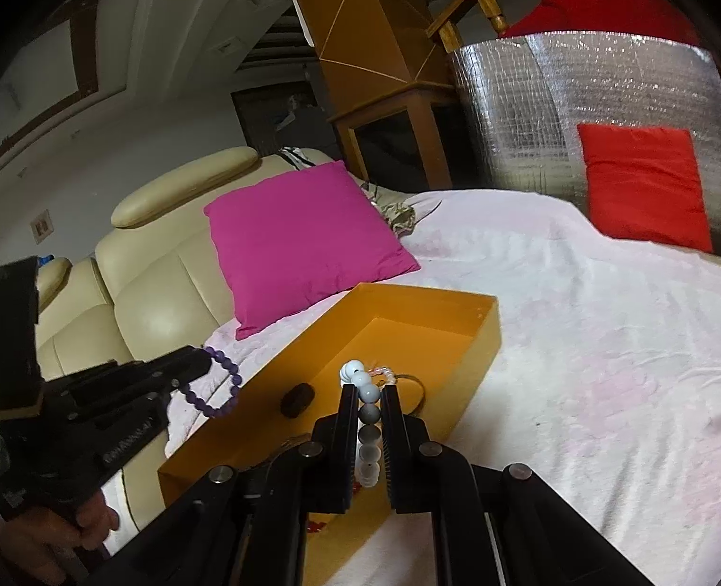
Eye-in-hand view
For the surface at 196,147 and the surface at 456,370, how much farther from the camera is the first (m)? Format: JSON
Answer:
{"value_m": 3.076}
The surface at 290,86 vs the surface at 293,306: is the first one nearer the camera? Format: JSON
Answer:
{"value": false}
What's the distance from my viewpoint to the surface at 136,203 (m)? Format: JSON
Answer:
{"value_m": 0.621}
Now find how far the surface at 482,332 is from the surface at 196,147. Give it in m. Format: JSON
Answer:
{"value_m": 4.439}
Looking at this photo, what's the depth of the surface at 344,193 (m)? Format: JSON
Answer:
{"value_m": 0.638}
